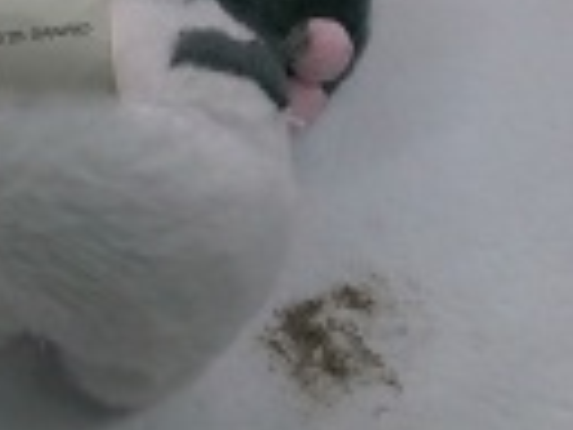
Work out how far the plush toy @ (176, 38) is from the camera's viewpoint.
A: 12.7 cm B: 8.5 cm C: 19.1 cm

A

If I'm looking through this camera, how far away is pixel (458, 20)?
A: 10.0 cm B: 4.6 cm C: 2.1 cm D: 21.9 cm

D

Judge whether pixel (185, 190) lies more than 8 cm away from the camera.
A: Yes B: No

A

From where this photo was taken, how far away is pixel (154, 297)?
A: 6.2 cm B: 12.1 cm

B

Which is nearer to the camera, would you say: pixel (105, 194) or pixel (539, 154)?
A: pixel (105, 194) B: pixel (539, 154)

A

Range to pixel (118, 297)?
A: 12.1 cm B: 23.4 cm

A

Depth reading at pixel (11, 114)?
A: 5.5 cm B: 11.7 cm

B

